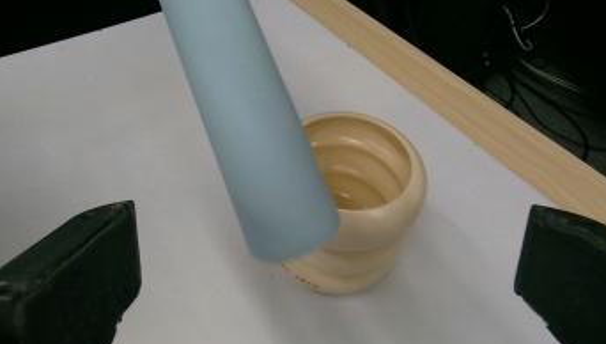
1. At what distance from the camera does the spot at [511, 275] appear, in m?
Approx. 0.302 meters.
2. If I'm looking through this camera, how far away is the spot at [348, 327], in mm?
Approx. 270 millimeters.
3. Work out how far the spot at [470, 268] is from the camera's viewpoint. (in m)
Approx. 0.304 meters.
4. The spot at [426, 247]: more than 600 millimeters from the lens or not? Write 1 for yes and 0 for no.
0
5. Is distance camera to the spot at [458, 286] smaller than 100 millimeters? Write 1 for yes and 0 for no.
0
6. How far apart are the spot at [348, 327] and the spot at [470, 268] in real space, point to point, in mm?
Approx. 110 millimeters.
